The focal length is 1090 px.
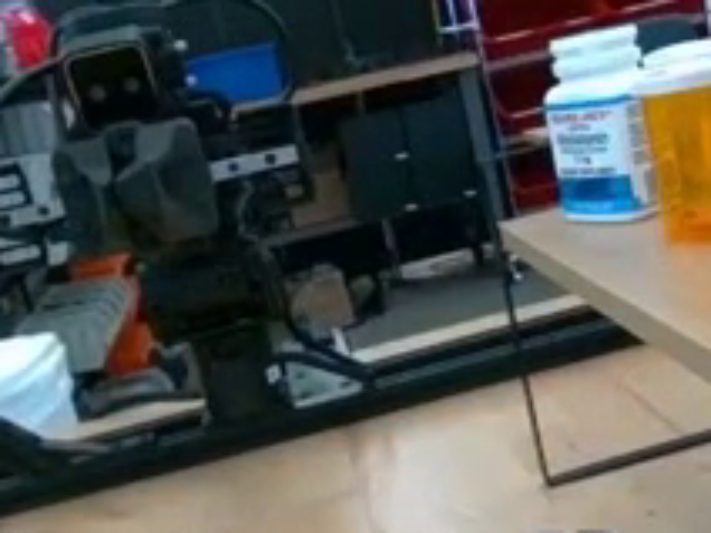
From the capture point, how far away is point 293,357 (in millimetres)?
799

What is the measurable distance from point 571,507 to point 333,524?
13.7 cm

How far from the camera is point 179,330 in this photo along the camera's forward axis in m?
0.75

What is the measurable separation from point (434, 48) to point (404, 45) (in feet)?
0.40

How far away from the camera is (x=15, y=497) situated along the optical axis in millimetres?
748

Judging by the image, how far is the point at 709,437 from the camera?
23.06 inches

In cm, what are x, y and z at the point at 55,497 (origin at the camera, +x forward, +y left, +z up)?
(75.0, 20.3, -15.9)

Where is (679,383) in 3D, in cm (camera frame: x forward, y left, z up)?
(68.4, -21.0, -7.6)

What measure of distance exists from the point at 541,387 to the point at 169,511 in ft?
0.86

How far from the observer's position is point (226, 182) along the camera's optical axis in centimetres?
64.0

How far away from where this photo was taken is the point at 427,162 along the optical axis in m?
4.43

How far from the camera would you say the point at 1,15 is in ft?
9.22

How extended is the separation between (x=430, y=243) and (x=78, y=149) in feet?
13.09

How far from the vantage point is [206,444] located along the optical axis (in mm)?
755

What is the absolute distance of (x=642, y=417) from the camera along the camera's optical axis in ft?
2.10

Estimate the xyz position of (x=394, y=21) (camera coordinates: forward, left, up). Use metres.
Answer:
(4.479, -0.167, 0.965)

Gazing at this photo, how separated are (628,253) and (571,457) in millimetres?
211

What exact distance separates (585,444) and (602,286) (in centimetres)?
25.2
